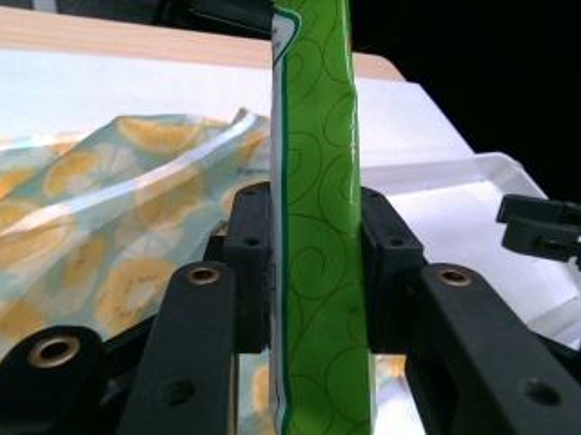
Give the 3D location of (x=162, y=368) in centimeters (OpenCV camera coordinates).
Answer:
(-1.7, 2.1, 5.3)

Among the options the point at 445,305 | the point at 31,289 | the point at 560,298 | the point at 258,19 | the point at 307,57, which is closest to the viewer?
the point at 445,305

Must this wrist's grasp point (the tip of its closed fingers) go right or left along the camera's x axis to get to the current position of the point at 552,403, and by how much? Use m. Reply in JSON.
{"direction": "right", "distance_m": 0.026}

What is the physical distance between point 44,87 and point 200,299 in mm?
334

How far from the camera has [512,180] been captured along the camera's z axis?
1.700 feet

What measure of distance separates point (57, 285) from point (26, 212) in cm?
4.4

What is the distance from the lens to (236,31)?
3.414ft

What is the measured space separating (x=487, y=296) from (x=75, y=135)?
11.26 inches

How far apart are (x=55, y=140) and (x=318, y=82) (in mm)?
239

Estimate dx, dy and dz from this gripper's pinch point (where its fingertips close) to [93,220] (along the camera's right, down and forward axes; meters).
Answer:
(-0.114, -0.001, 0.098)

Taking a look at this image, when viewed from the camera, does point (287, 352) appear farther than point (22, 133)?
No

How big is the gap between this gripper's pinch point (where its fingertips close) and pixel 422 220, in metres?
0.344

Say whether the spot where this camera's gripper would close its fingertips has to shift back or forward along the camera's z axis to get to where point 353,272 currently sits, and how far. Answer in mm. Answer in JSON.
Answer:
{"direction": "back", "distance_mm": 27}

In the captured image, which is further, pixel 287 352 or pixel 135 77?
pixel 135 77

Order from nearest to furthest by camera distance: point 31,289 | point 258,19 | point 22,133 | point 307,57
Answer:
point 307,57
point 31,289
point 22,133
point 258,19

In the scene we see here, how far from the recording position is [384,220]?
0.299 ft

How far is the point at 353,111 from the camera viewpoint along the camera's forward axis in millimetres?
90

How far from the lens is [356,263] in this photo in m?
0.085

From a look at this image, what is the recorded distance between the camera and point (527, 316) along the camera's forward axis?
40.6 cm

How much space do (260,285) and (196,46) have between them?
0.459 metres

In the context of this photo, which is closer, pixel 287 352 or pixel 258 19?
pixel 287 352

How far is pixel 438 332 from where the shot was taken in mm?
66

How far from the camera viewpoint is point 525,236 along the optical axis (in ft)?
0.850

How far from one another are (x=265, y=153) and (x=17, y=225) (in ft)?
0.502

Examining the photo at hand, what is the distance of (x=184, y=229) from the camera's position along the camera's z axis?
9.53 inches

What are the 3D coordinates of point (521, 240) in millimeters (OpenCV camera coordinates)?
(151, 15, 260)

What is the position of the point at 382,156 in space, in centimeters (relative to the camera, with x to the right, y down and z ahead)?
(10.9, -7.3, 47.4)
